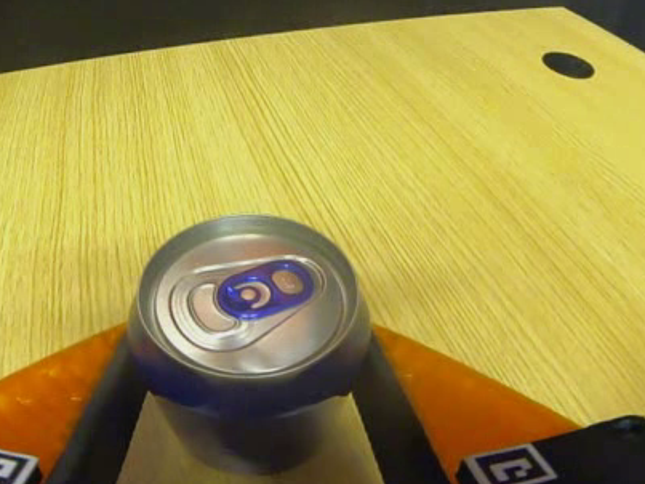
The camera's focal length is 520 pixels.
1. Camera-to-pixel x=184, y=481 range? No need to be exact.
Approx. 19 centimeters
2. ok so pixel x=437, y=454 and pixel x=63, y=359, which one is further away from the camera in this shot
Pixel x=63, y=359
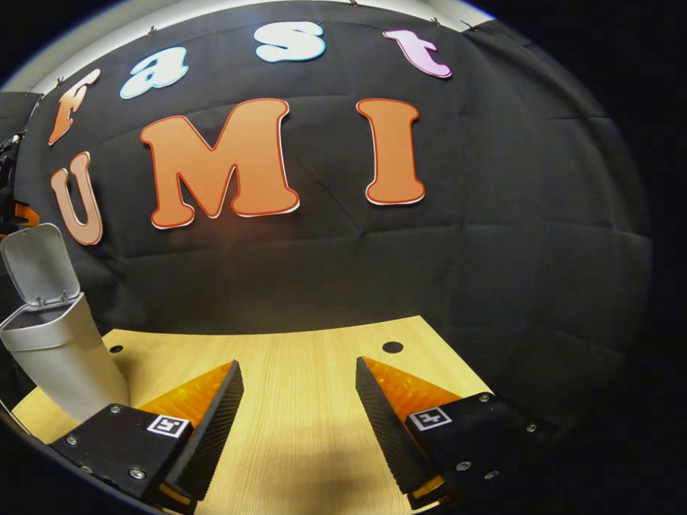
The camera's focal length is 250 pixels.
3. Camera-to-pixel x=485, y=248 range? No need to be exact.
Approx. 67 centimeters
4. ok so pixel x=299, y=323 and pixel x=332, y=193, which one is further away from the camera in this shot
Pixel x=299, y=323
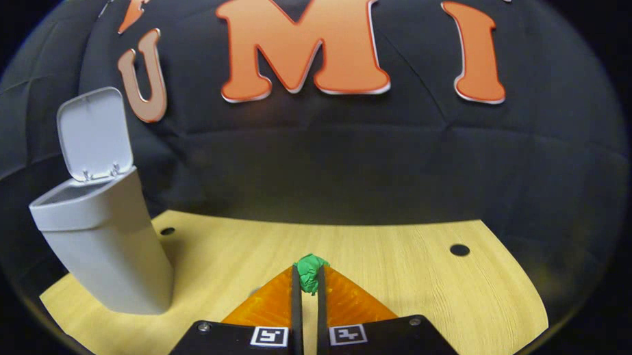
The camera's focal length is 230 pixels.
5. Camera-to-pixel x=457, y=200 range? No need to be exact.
Approx. 50 centimeters
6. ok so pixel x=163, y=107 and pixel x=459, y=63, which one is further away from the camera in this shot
Pixel x=163, y=107
